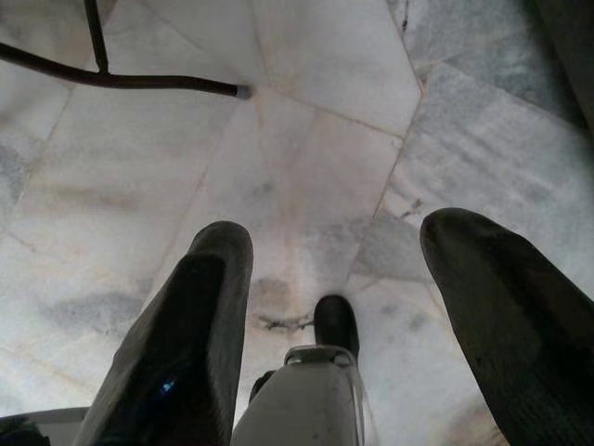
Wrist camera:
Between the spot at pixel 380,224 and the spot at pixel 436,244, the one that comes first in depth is the spot at pixel 436,244.
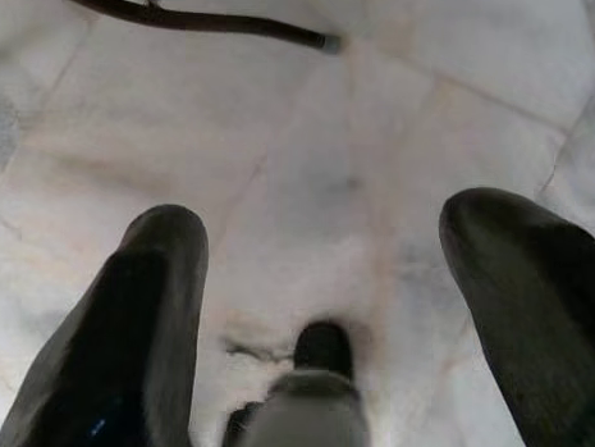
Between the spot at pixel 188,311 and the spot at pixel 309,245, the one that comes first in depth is the spot at pixel 188,311.
